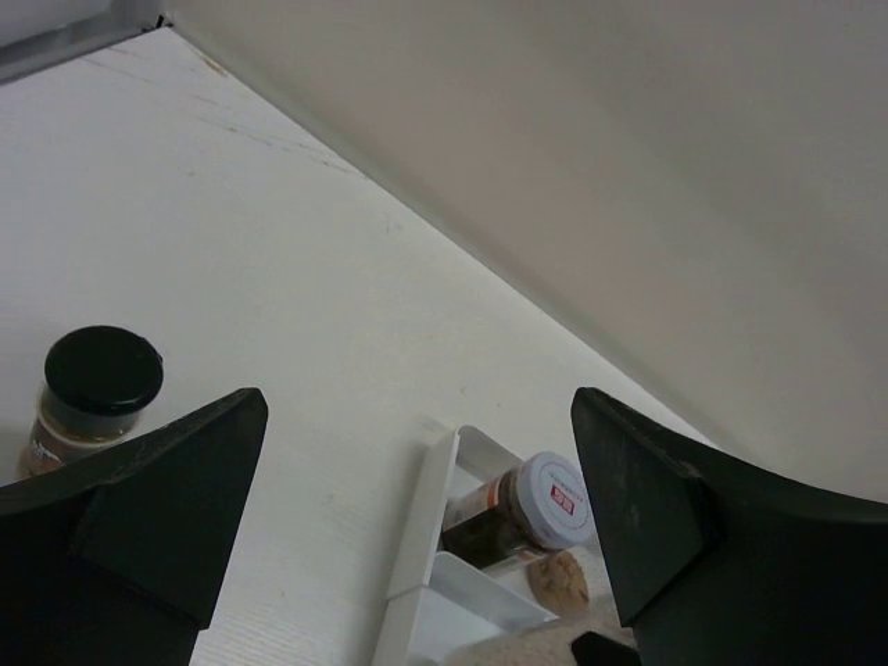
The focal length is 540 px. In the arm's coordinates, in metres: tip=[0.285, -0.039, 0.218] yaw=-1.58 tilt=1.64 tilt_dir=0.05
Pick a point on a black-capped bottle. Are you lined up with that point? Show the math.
Black-capped bottle: at (90, 396)
Spot straight below the gripper: (173, 606)
Offset right in the image ~ -0.075 m
Offset up in the image ~ 0.032 m
Image right, in the arm's axes = (cos(yaw), sin(yaw)) = (cos(-1.58), sin(-1.58)) = (-0.009, -1.000)
Image up, in the arm's axes = (-sin(yaw), cos(yaw)) = (1.000, -0.009)
Move = offset right * image right + offset up * image up = -0.075 * (-0.009, -1.000) + 0.032 * (1.000, -0.009) = (0.033, 0.075) m
New position = tip + move = (0.285, -0.039) + (0.033, 0.075) = (0.318, 0.036) m
Distance to move = sqrt(0.033**2 + 0.075**2) = 0.082 m
Lined up (within 0.02 m)? 0.082 >= 0.02, so no
